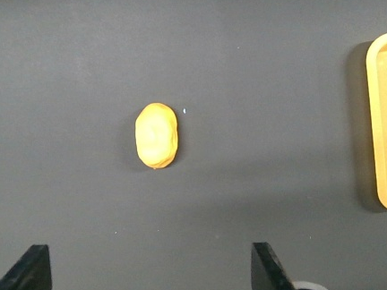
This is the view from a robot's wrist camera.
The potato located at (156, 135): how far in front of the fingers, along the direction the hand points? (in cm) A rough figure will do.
31 cm.
